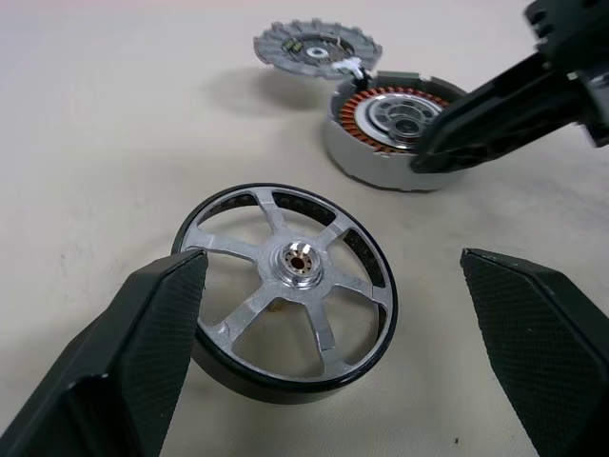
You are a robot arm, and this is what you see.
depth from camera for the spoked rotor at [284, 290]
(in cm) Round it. ~12cm
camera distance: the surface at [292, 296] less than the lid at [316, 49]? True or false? true
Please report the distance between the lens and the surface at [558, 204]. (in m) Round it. ~0.21m
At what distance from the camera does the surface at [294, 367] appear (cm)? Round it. ~13cm
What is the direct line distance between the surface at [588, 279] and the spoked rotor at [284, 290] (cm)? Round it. ~14cm
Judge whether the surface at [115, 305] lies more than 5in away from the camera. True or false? false
